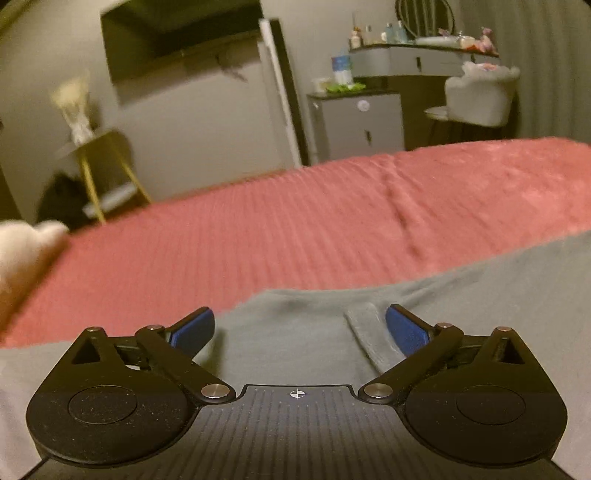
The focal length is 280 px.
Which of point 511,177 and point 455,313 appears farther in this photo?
point 511,177

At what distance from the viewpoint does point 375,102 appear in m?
1.107

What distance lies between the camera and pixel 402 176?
327 millimetres

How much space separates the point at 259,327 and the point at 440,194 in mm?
238

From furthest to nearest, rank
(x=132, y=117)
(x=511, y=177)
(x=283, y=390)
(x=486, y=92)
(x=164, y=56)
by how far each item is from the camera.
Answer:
(x=132, y=117)
(x=164, y=56)
(x=486, y=92)
(x=511, y=177)
(x=283, y=390)

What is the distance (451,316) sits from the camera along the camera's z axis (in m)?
0.140

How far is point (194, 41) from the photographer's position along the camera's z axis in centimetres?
111.5

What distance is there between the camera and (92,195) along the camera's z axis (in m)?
1.138

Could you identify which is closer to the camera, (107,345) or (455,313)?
(107,345)

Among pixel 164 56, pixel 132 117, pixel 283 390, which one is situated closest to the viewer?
pixel 283 390

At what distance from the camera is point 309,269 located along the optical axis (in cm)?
21.5

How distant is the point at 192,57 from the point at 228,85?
28.9cm

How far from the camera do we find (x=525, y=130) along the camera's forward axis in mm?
1011

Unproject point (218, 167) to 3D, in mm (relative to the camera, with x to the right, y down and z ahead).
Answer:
(-485, -484, 1575)

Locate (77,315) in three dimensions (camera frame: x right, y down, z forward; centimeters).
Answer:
(-23.2, 7.0, 21.4)

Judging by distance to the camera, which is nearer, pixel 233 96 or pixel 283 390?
pixel 283 390

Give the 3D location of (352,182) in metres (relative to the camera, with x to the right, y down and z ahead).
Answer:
(0.065, -0.080, 0.332)

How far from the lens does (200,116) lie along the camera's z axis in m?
1.409

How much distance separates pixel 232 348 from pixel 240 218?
0.181 meters

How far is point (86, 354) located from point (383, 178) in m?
0.340

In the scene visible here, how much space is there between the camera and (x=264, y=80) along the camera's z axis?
1.359 meters

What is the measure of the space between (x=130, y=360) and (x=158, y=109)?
170.7cm

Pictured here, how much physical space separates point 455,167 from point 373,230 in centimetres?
20.0
